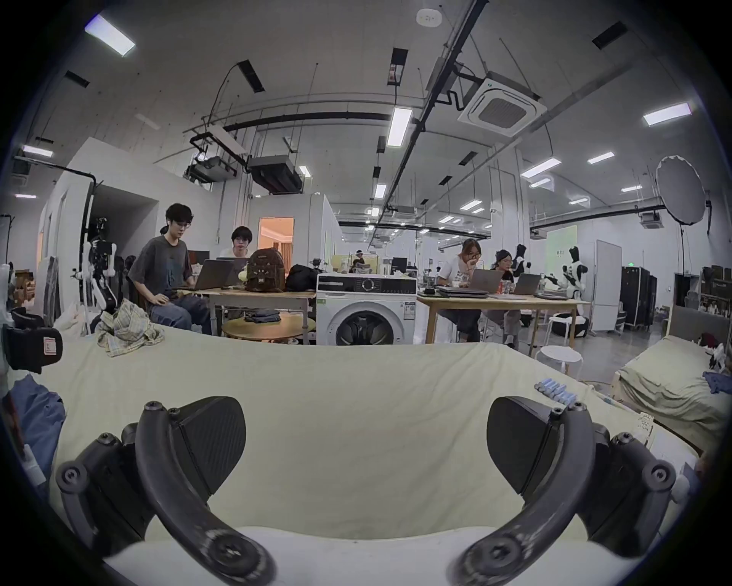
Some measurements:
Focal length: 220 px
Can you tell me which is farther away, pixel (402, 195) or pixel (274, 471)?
pixel (402, 195)
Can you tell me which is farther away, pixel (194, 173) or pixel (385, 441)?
pixel (194, 173)
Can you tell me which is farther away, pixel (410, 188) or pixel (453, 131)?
pixel (410, 188)
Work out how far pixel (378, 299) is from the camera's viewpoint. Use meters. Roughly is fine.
1.2
